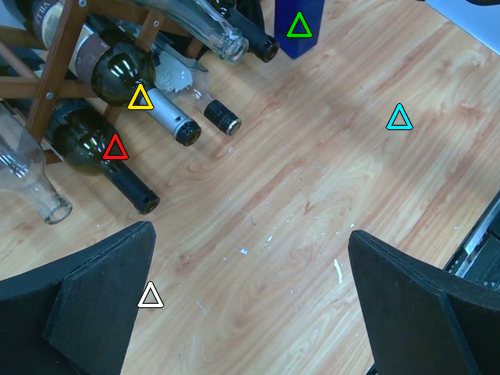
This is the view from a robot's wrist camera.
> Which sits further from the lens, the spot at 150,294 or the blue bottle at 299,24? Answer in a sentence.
Comparing the blue bottle at 299,24 with the spot at 150,294, the object at greater depth is the blue bottle at 299,24.
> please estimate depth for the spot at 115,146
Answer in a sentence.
The spot at 115,146 has a depth from the camera of 419 mm.
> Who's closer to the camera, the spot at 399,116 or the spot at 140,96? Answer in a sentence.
Comparing how far the spot at 399,116 and the spot at 140,96 are from the camera, the nearer is the spot at 140,96.
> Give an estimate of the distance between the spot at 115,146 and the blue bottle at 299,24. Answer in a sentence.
The spot at 115,146 and the blue bottle at 299,24 are 332 mm apart.
